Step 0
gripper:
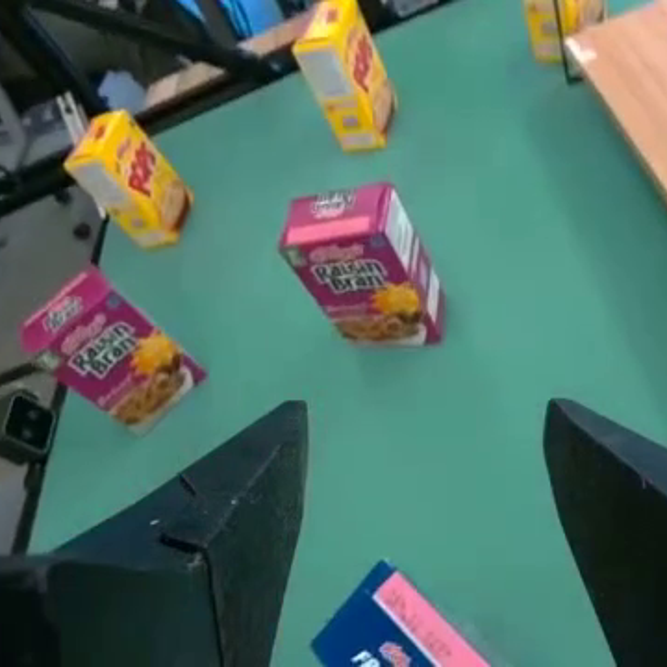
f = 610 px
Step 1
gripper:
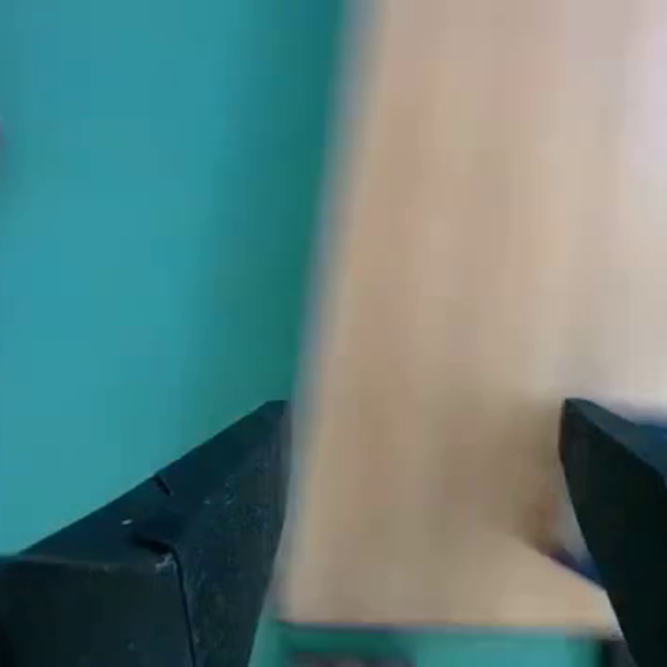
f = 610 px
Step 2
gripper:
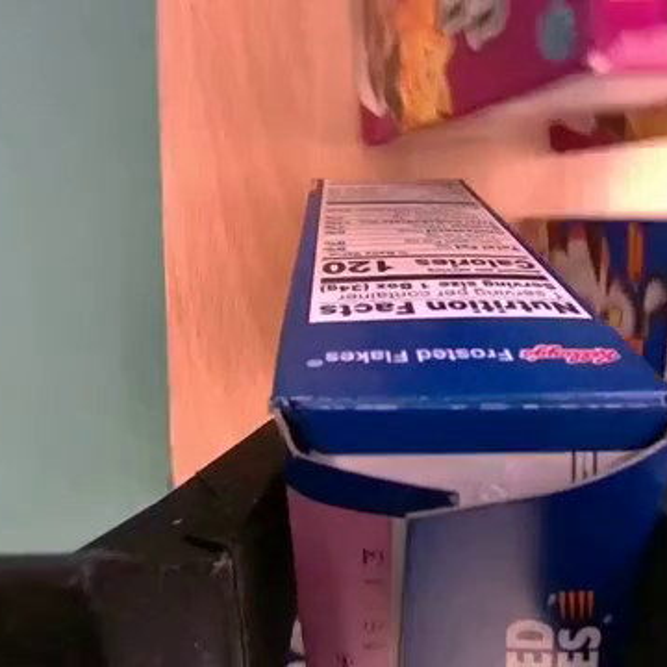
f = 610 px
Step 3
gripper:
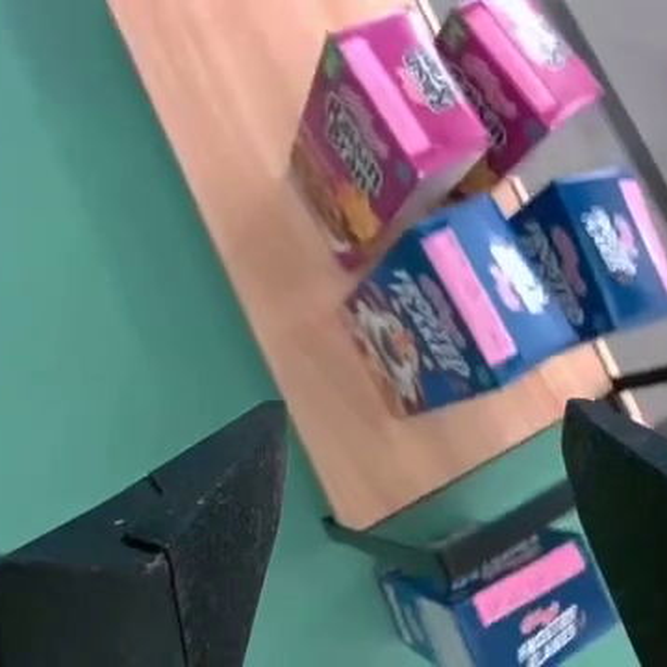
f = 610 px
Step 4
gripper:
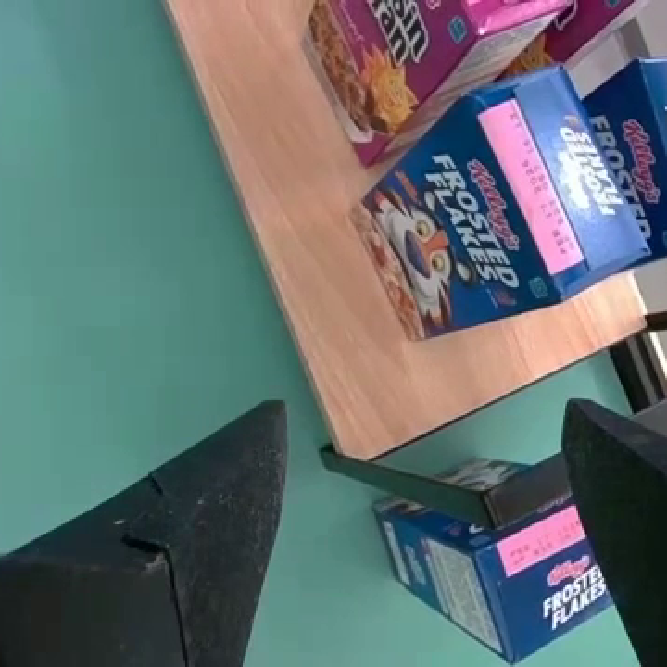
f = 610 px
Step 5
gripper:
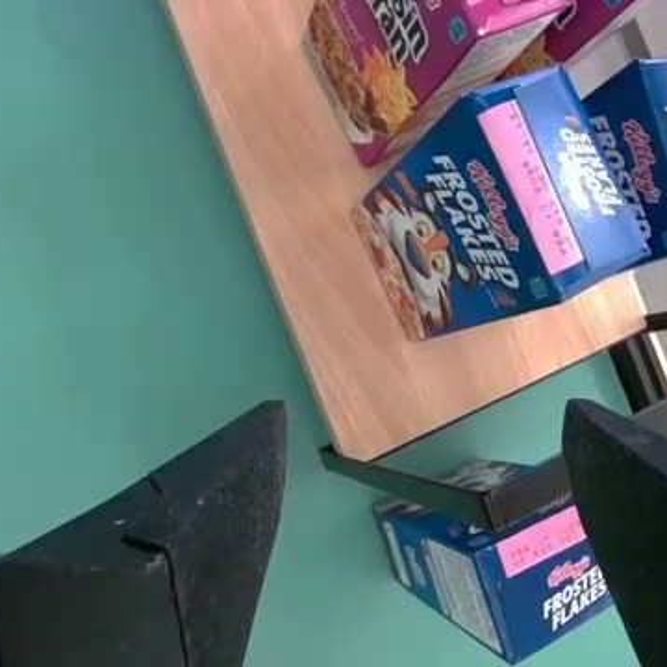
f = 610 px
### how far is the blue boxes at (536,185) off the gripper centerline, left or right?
1.4 in right

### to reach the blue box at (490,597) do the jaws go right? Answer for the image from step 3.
yep

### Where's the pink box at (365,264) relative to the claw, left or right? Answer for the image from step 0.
left

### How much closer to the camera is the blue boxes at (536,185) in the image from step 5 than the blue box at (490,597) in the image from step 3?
2.6 in

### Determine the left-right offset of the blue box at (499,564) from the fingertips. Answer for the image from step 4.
1.2 in right

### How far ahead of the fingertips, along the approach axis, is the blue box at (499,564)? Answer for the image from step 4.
roughly 3.5 in

